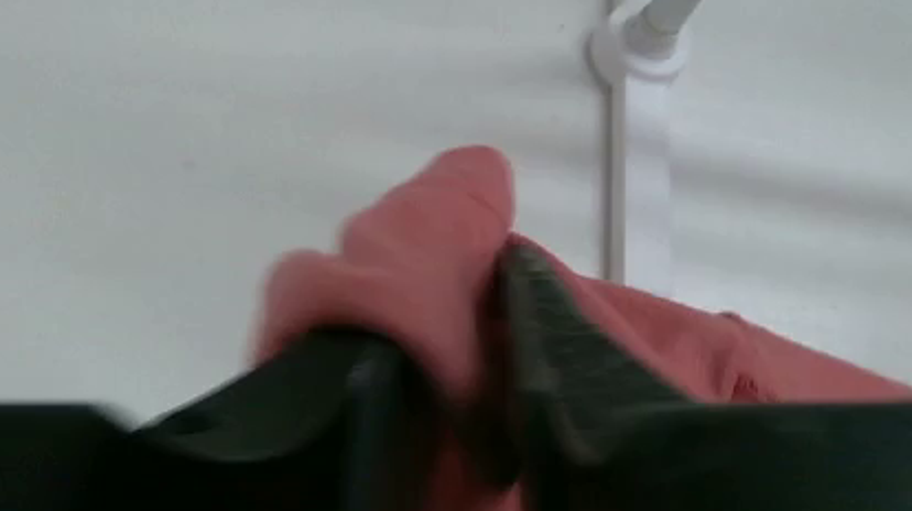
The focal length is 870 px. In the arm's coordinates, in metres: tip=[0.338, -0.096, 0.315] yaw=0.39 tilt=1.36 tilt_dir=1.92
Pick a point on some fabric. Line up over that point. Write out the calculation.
Fabric: at (413, 272)
Spot straight below the gripper: (466, 262)
Offset right in the picture ≈ -0.012 m
Offset up in the picture ≈ -0.010 m
Picture right, in the arm's axes = (cos(yaw), sin(yaw)) = (cos(0.39), sin(0.39)) = (0.925, 0.380)
Picture up, in the arm's axes = (-sin(yaw), cos(yaw)) = (-0.380, 0.925)
Move = offset right * picture right + offset up * picture up = -0.012 * (0.925, 0.380) + (-0.010) * (-0.380, 0.925) = (-0.007, -0.014) m
Target = tip + move = (0.338, -0.096) + (-0.007, -0.014) = (0.331, -0.110) m
Length of the move = sqrt((-0.007)^2 + (-0.014)^2) = 0.016 m
Lined up before the move (within 0.02 m)? 0.016 < 0.02, so yes
